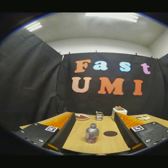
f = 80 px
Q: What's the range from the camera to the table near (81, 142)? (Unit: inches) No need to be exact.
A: Approximately 10 in.
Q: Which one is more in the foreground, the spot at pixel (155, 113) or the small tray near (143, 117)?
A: The small tray near (143, 117).
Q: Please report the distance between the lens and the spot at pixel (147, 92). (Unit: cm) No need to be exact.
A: Approximately 83 cm.
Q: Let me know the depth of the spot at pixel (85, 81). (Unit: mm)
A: Approximately 1054 mm.
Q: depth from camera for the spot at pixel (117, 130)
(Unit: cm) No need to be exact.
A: Approximately 38 cm.
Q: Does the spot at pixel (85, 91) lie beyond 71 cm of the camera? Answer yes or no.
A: Yes.
